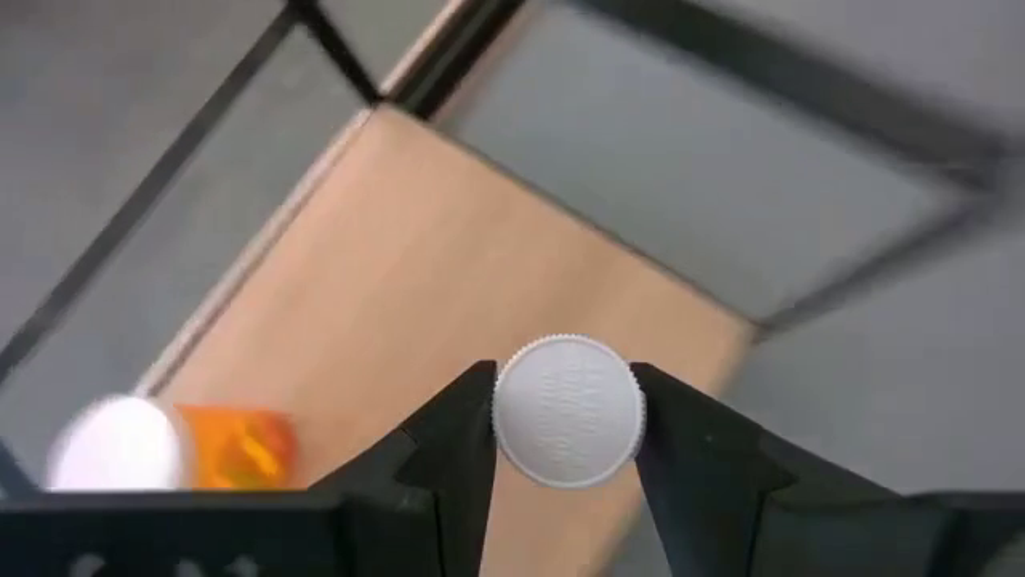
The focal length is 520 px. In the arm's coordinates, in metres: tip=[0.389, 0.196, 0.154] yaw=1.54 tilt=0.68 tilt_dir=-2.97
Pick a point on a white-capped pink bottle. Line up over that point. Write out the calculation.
White-capped pink bottle: at (567, 407)
Going straight down, the gripper lands at: (565, 383)
Error right in the image ~ 0.002 m
Error up in the image ~ -0.007 m
Image right, in the arm's axes = (cos(yaw), sin(yaw)) = (cos(1.54), sin(1.54)) = (0.031, 1.000)
Image up, in the arm's axes = (-sin(yaw), cos(yaw)) = (-1.000, 0.031)
Move = error right * image right + error up * image up = 0.002 * (0.031, 1.000) + (-0.007) * (-1.000, 0.031) = (0.007, 0.002) m
Goal = tip + move = (0.389, 0.196) + (0.007, 0.002) = (0.396, 0.198) m
Distance to move = sqrt(0.007**2 + 0.002**2) = 0.007 m
Lined up already (within 0.02 m)? 0.007 < 0.02, so yes
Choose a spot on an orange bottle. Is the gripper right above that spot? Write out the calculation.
Orange bottle: at (225, 446)
Going straight down, the gripper lands at: (565, 383)
Error right in the image ~ -0.124 m
Error up in the image ~ -0.010 m
Image right, in the arm's axes = (cos(yaw), sin(yaw)) = (cos(1.54), sin(1.54)) = (0.031, 1.000)
Image up, in the arm's axes = (-sin(yaw), cos(yaw)) = (-1.000, 0.031)
Move = error right * image right + error up * image up = -0.124 * (0.031, 1.000) + (-0.010) * (-1.000, 0.031) = (0.006, -0.124) m
Goal = tip + move = (0.389, 0.196) + (0.006, -0.124) = (0.395, 0.072) m
Distance to move = sqrt(0.006**2 + (-0.124)**2) = 0.124 m
Lined up (within 0.02 m)? 0.124 >= 0.02, so no
